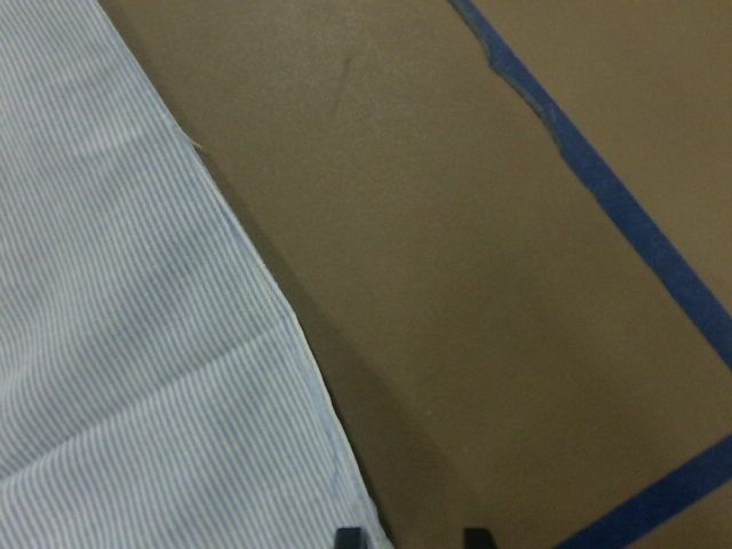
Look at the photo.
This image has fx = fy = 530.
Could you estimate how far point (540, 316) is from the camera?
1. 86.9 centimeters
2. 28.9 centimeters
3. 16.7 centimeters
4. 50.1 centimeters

3

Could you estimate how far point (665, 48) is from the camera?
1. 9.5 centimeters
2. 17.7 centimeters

2

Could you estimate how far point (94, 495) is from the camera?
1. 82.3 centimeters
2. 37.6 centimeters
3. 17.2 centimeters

3

